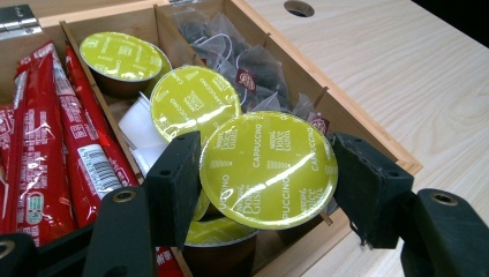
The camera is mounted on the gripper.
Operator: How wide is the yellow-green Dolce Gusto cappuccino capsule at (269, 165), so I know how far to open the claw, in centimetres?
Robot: It's about 4.5 centimetres across.
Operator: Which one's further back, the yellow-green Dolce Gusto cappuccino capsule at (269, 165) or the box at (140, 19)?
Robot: The box, it's more distant.
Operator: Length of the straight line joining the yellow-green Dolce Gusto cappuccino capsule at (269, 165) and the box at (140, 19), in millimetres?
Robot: Around 196 millimetres.
